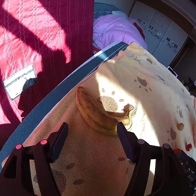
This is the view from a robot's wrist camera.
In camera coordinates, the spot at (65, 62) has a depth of 76.7 cm.
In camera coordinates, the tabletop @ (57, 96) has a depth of 16.5 cm.
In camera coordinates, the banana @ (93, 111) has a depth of 13.8 cm.
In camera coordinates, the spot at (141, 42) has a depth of 90.0 cm.
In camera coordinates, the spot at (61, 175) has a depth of 8.0 cm.
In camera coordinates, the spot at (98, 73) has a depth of 23.1 cm.
